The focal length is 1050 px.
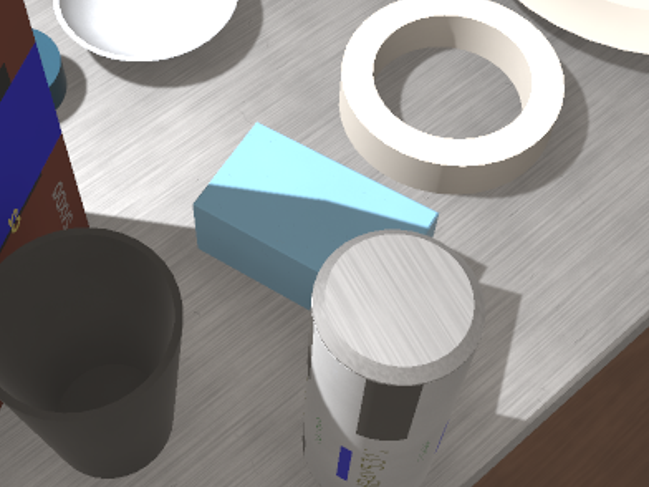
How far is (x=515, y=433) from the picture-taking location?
0.45m

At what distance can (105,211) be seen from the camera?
0.49 metres

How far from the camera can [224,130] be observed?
515 mm

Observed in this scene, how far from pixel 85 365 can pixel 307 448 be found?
4.00 inches

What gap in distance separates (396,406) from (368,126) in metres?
0.19

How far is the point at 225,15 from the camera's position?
52.6 cm

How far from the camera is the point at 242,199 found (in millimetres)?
449

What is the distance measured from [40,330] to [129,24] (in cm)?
20.4

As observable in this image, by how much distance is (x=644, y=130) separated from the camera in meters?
0.53

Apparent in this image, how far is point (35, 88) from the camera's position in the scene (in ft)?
1.25

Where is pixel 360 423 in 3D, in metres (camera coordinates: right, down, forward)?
(0.011, 0.058, 0.345)

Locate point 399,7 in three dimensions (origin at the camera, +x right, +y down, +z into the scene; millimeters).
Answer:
(38, -119, 528)

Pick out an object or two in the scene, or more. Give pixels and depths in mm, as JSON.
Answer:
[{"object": "block", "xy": [293, 212], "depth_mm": 446}, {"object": "cup", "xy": [85, 347], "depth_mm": 431}]

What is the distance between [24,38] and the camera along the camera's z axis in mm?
361
